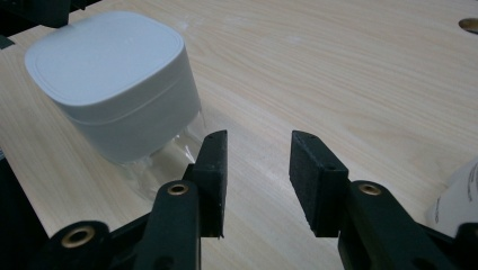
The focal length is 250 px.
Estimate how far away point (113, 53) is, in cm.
13.1
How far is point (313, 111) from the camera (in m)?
0.249
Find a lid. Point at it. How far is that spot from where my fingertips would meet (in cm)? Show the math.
Where the fingertips would meet: at (258, 149), depth ≈ 11.2 cm
Lid: at (108, 51), depth ≈ 13.3 cm
Forward = object depth - fingertip depth = 13.3 - 11.2 = 2.1 cm
Right of the fingertips ≈ -7.9 cm
Down from the fingertips ≈ -5.2 cm
Distance = sqrt(forward^2 + right^2 + down^2) = sqrt(2.1^2 + (-7.9)^2 + (-5.2)^2) = 9.7 cm
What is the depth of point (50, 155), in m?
0.236
